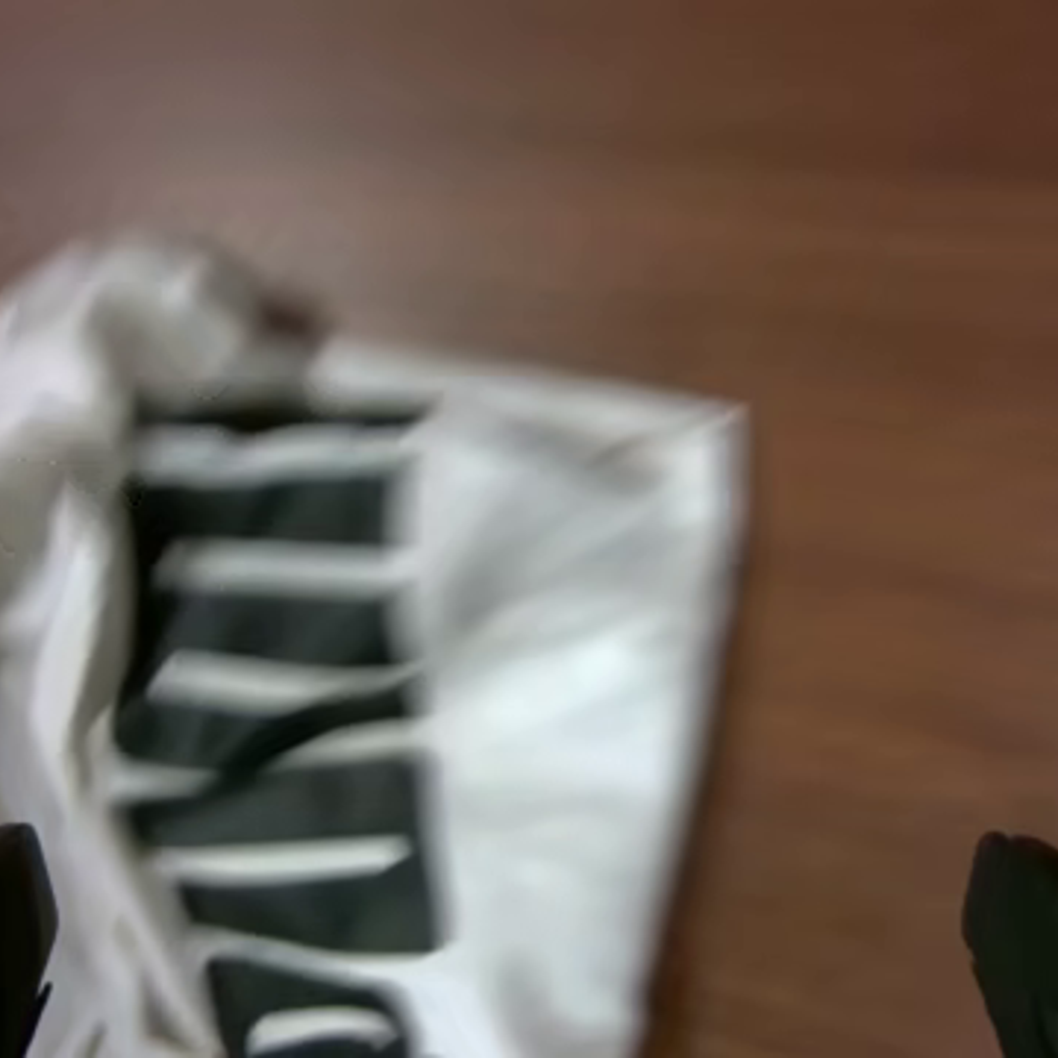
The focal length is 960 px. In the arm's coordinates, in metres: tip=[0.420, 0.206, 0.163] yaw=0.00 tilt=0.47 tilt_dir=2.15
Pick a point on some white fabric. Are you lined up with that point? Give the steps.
White fabric: at (568, 512)
Spot straight below the gripper: (702, 633)
Gap right in the image: about -0.036 m
Gap up in the image: about 0.032 m
Image right, in the arm's axes = (cos(yaw), sin(yaw)) = (cos(0.00), sin(0.00)) = (1.000, 0.000)
Image up, in the arm's axes = (-sin(yaw), cos(yaw)) = (0.000, 1.000)
Move = gap right * image right + gap up * image up = -0.036 * (1.000, 0.000) + 0.032 * (0.000, 1.000) = (-0.036, 0.032) m
Target = tip + move = (0.420, 0.206) + (-0.036, 0.032) = (0.384, 0.238) m
Length of the move = sqrt((-0.036)^2 + 0.032^2) = 0.048 m
Lined up (within 0.02 m)? 0.048 >= 0.02, so no
